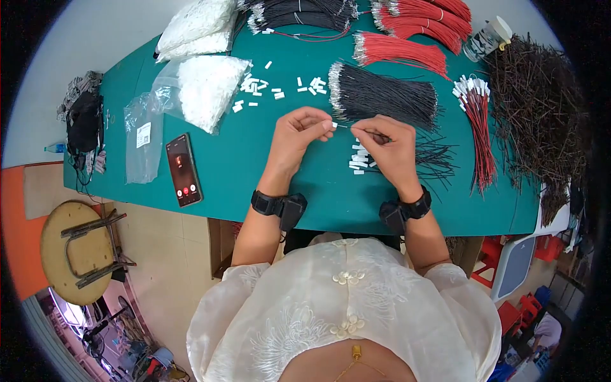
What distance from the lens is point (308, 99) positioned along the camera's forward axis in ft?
1.152

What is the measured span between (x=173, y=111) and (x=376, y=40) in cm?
47.4

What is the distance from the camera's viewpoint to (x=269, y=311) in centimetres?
21.9

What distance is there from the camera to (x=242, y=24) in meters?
0.342

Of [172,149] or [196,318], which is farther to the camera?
[172,149]

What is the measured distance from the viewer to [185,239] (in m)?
1.242

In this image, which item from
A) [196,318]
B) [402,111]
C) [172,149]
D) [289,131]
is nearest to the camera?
[196,318]

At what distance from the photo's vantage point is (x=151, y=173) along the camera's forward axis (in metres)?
0.391

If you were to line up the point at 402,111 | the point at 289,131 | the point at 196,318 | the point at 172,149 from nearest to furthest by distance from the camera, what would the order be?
the point at 196,318, the point at 289,131, the point at 402,111, the point at 172,149

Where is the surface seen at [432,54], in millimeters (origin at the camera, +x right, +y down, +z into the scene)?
(299, -319, 281)

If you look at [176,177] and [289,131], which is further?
[176,177]

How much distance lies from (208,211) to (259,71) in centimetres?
32.3

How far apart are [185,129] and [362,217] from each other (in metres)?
0.443

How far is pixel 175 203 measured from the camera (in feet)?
1.308

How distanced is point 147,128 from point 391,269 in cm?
63.8

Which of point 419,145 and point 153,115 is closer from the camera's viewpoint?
point 419,145

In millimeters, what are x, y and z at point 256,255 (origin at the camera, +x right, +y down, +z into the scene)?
(-80, 109, 336)

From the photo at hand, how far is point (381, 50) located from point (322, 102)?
183 mm

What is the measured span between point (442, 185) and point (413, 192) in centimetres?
14.6

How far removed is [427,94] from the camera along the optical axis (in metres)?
0.296

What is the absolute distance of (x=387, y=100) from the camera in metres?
0.317

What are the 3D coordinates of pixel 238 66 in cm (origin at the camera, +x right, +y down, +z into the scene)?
(-13.3, -27.4, 34.0)

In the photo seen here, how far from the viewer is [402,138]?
0.732 feet
